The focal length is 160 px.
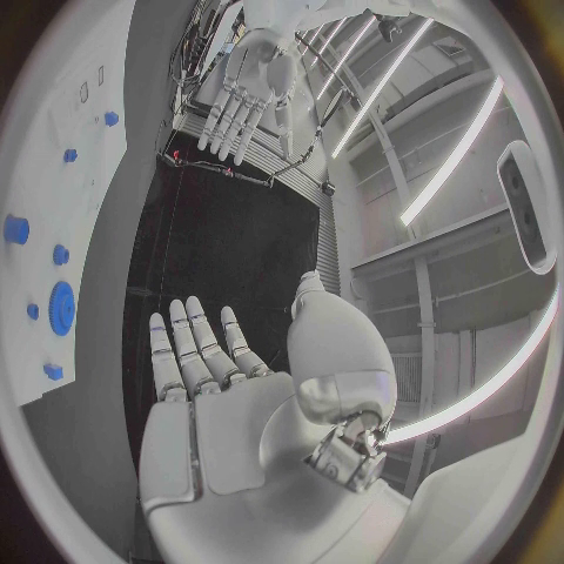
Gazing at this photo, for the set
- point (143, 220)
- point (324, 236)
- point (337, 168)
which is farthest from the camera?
point (337, 168)

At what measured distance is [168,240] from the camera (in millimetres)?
747

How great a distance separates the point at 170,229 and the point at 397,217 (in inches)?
120.33

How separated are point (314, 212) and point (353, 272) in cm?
103.8

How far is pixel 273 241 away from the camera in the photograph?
3.688 ft

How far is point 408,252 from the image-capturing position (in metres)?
1.458

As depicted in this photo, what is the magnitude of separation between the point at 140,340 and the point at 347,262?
2182 millimetres

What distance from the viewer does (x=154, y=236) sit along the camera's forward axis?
704mm

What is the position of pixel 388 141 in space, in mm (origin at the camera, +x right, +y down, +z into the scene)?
(1789, -1820, 1796)

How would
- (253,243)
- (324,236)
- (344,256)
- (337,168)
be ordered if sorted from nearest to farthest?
(253,243) < (324,236) < (344,256) < (337,168)

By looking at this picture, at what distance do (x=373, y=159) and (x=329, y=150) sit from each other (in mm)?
1038

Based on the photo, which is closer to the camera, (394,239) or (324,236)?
(324,236)

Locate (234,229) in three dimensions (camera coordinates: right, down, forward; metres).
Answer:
(-0.276, -0.268, 0.970)

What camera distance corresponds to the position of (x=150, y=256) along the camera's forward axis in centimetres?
68.8

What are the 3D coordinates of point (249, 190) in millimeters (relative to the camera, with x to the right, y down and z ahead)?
(-197, -518, 1044)

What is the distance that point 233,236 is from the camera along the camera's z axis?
96.3 centimetres

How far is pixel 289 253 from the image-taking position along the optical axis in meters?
1.202

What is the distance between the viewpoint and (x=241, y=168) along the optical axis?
3.155ft

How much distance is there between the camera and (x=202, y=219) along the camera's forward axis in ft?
2.832

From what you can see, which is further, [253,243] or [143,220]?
[253,243]

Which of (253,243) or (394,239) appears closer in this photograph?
(253,243)

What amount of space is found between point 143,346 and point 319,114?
13.730ft

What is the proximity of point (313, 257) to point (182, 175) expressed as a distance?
1.114 m
